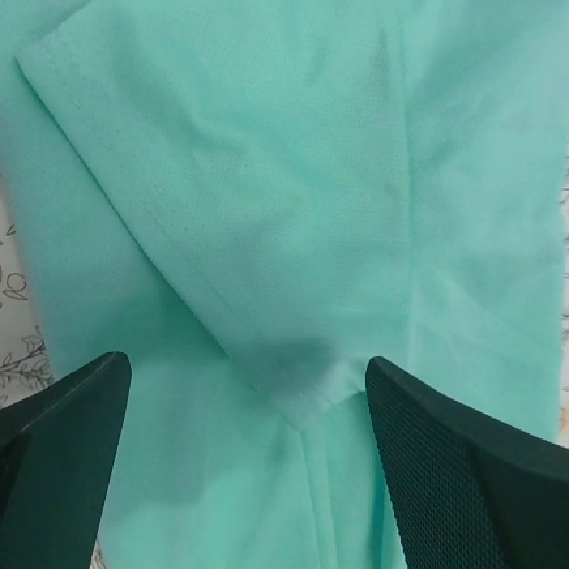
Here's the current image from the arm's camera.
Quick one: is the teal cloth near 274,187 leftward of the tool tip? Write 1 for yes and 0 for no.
0
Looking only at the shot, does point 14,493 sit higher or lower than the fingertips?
lower
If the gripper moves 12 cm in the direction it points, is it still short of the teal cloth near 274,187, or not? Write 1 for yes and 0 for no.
0
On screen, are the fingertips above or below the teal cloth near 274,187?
below
